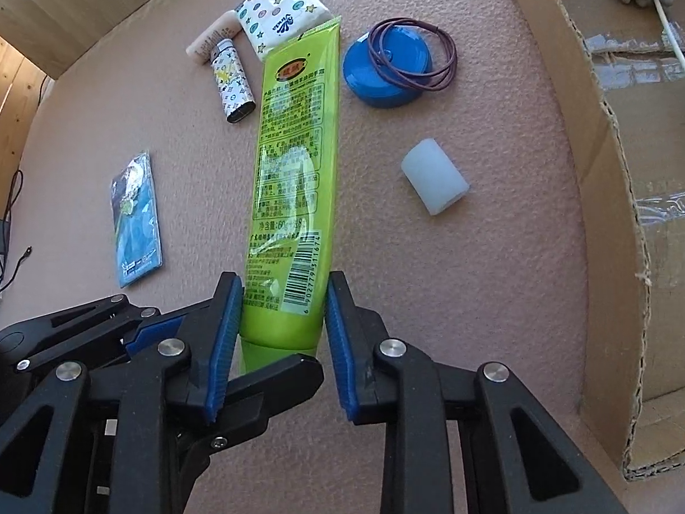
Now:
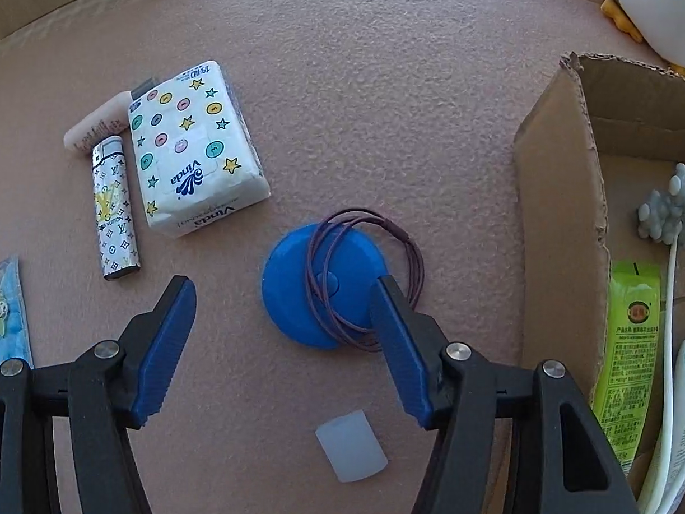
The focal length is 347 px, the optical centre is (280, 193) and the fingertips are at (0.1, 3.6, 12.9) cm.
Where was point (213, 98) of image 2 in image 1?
out of view
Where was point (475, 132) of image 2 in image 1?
out of view
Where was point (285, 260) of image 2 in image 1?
[355, 53]
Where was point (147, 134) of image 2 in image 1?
[251, 15]
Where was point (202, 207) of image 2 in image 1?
[295, 36]
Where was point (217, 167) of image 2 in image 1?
[301, 12]
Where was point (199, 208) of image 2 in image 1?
[294, 37]
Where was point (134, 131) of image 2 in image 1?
[243, 18]
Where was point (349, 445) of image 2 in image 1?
[430, 170]
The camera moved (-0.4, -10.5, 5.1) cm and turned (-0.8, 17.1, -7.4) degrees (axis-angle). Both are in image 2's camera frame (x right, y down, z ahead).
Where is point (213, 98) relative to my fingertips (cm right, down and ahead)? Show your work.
Same point in image 1: out of view, so can't triangulate
Depth by eye ≈ 15.2 cm
Right of the camera ≈ -3.1 cm
Down from the camera ≈ -4.3 cm
From the fingertips = (right, down, depth) - fingertips = (-3.1, -4.3, 15.2) - (0.1, 3.6, 12.9) = (-3.2, -7.9, 2.3) cm
Between the fingers? no
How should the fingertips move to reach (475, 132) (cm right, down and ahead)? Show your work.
Same point in image 1: out of view, so can't triangulate
Depth by eye ≈ 14.5 cm
Right of the camera ≈ 9.3 cm
Down from the camera ≈ -2.9 cm
From the fingertips = (right, down, depth) - fingertips = (9.3, -2.9, 14.5) - (0.1, 3.6, 12.9) = (9.2, -6.5, 1.6) cm
Between the fingers? no
